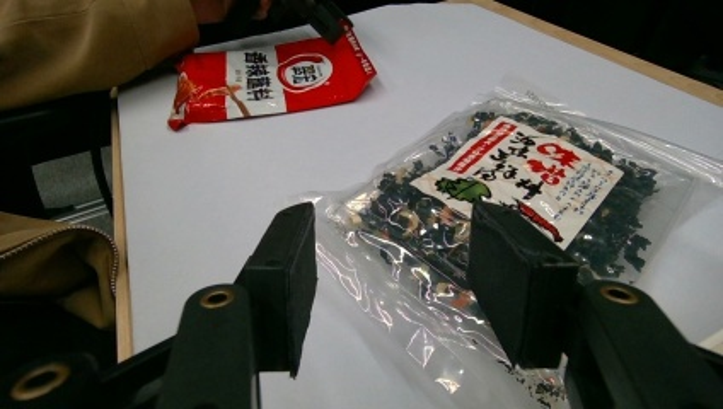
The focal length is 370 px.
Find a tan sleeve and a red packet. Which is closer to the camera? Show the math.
Tan sleeve: pixel (84, 33), depth ≈ 37.1 cm
Red packet: pixel (273, 77), depth ≈ 41.7 cm
Compare the depths: 37.1 < 41.7
Closer to the camera: tan sleeve
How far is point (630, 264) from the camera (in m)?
0.208
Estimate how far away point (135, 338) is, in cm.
21.2
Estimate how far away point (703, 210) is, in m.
0.254
